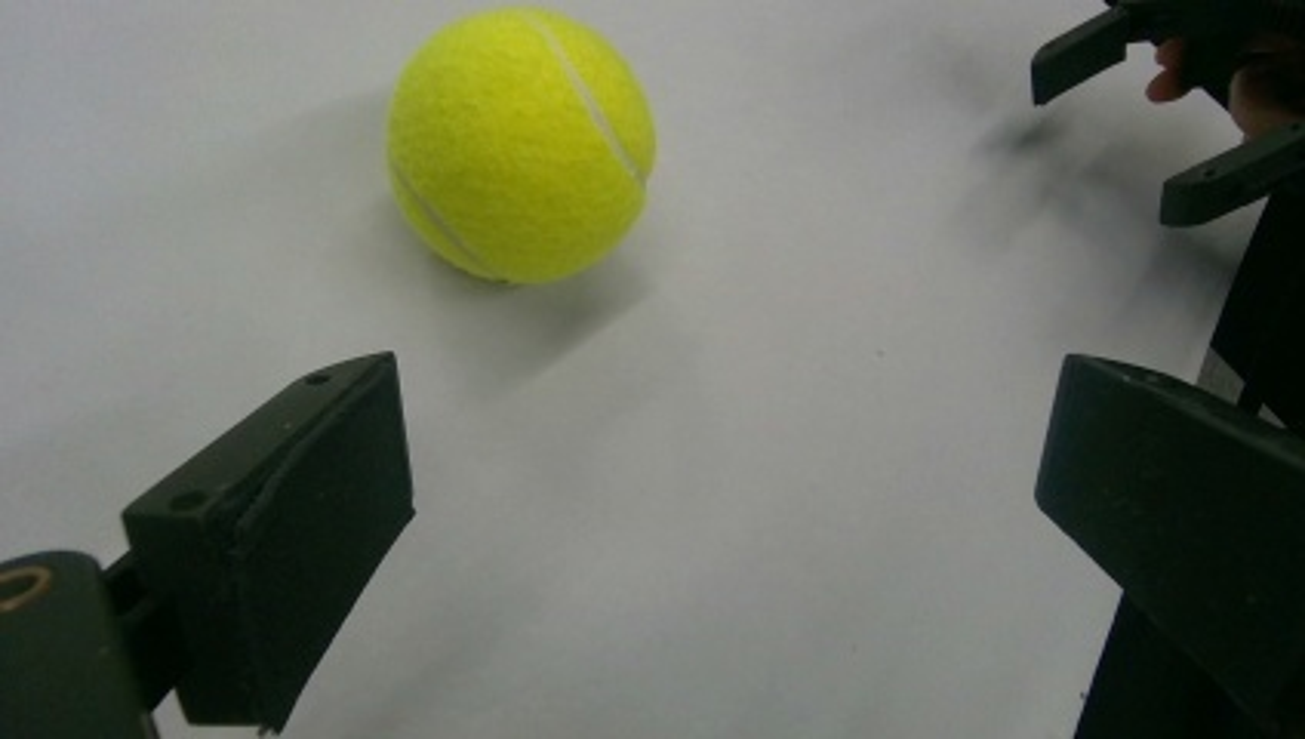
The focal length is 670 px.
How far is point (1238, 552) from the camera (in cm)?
6.8
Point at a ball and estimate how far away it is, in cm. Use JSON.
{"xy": [518, 137], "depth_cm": 14.0}
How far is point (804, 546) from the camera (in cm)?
19.0
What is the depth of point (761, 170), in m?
0.25
